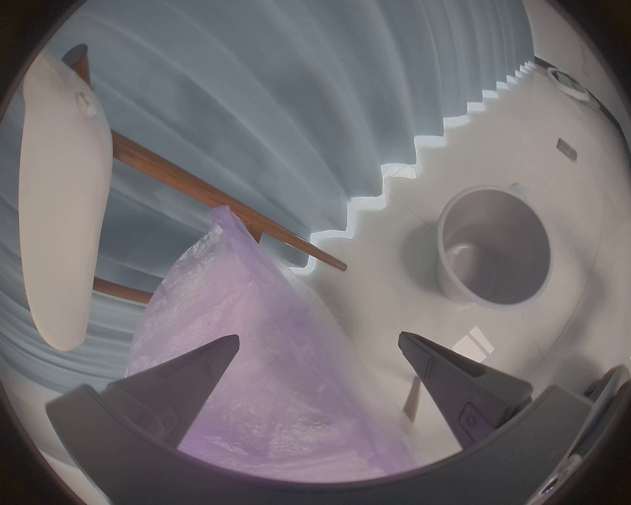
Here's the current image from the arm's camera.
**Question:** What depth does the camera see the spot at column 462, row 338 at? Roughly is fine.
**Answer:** 34 cm

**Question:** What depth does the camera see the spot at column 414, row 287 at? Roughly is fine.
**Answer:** 46 cm

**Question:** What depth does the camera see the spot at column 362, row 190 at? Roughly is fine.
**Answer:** 58 cm

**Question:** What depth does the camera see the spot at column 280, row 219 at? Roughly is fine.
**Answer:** 56 cm

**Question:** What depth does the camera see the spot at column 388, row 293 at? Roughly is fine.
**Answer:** 50 cm

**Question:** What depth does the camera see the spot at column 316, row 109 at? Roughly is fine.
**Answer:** 32 cm

